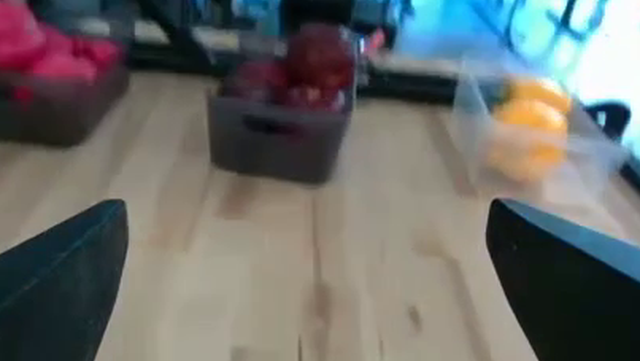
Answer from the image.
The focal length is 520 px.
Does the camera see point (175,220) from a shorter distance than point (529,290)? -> Nope
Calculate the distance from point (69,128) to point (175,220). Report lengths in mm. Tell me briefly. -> The estimated distance from point (175,220) to point (69,128) is 161 mm.
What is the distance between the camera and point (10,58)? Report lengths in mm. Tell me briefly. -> The distance between the lens and point (10,58) is 454 mm.
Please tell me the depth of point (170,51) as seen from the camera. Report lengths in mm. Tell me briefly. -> Seen from the camera, point (170,51) lies at a depth of 698 mm.
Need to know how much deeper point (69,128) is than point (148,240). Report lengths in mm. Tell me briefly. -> Taking point (148,240) as the reference, point (69,128) is farther away by 80 mm.
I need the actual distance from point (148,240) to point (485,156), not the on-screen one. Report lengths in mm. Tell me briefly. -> The segment joining point (148,240) and point (485,156) has a length of 337 mm.
